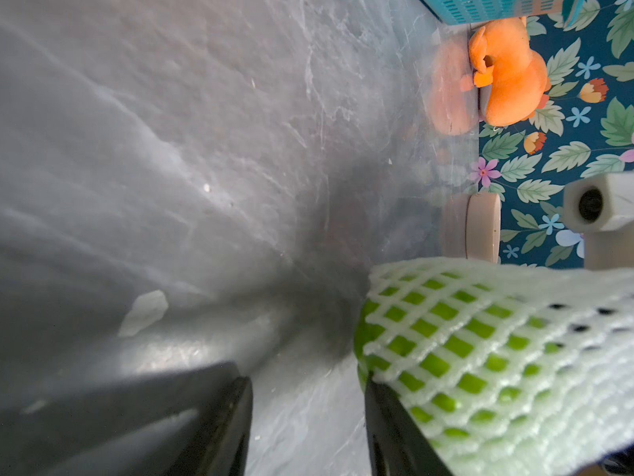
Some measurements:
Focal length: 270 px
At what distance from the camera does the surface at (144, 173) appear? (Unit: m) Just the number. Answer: 0.071
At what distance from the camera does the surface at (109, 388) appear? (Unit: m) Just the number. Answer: 0.066
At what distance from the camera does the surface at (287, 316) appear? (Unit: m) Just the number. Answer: 0.115
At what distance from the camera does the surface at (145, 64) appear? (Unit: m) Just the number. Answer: 0.071
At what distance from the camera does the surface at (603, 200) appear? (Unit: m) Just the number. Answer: 0.152
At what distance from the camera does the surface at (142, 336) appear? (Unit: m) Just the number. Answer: 0.071
